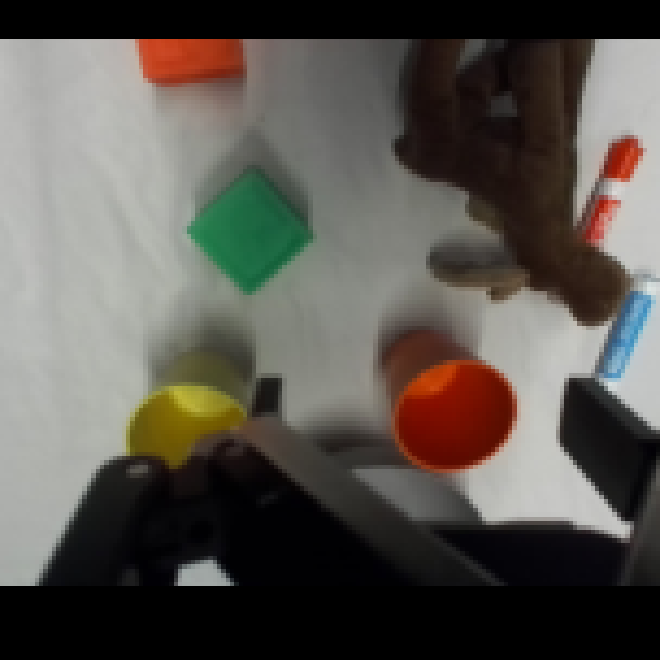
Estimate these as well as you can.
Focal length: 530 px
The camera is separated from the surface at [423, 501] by 0.392 metres.
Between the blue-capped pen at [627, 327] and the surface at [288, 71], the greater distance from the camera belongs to the blue-capped pen at [627, 327].
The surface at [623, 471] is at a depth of 0.122 metres.
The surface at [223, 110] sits 0.336 metres from the camera.
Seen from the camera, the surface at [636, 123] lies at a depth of 0.366 metres.
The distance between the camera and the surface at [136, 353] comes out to 0.384 metres.
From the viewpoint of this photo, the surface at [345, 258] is 0.376 metres away.
